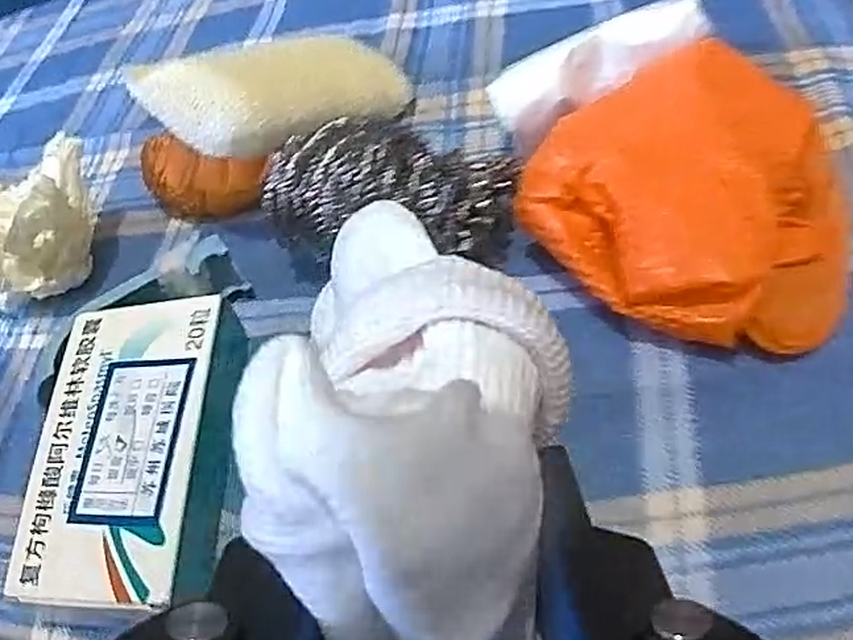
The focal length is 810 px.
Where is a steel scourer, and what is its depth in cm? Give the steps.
Pixel: (389, 178)
Endpoints: (266, 172), (513, 196)
Apparent span = sqrt((513 - 266)**2 + (196 - 172)**2) = 248 px
Actual span ~ 6.7 cm
Depth = focal length * actual span / apparent span = 810 * 6.7 / 248 = 21.9 cm
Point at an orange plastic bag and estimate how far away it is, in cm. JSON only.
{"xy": [692, 207], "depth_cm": 19.0}
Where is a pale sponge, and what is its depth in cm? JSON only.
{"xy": [272, 86], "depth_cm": 23.6}
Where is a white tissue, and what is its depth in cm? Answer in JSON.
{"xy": [603, 61], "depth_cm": 23.3}
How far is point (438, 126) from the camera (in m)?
0.28
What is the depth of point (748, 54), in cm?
26.5
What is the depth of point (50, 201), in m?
0.23
